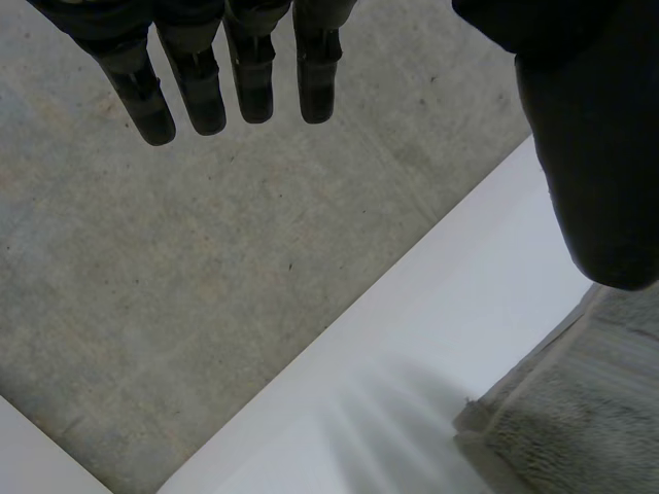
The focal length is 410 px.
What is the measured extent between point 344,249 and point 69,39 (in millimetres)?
436

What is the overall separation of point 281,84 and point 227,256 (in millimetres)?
247

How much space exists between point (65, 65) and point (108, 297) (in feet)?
0.96

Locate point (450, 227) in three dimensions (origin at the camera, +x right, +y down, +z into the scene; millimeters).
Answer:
(165, -31, 556)

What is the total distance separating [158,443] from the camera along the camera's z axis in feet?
1.73

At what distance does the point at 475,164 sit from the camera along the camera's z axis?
0.62 m

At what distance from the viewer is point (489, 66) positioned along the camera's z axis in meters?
0.63

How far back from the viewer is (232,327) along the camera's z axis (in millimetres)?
547

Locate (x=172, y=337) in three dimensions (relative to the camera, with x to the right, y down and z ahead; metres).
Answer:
(-0.208, 0.114, 0.530)

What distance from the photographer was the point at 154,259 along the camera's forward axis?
522 mm

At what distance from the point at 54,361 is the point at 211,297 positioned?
0.670 ft

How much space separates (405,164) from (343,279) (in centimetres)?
19.4

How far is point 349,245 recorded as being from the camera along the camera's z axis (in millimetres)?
581

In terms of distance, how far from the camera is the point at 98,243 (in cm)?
50.6

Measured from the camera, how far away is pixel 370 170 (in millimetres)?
586

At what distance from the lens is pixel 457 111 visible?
0.62 m

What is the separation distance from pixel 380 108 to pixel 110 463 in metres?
0.60

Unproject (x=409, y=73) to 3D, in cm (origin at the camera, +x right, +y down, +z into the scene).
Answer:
(11.7, -26.2, 59.6)
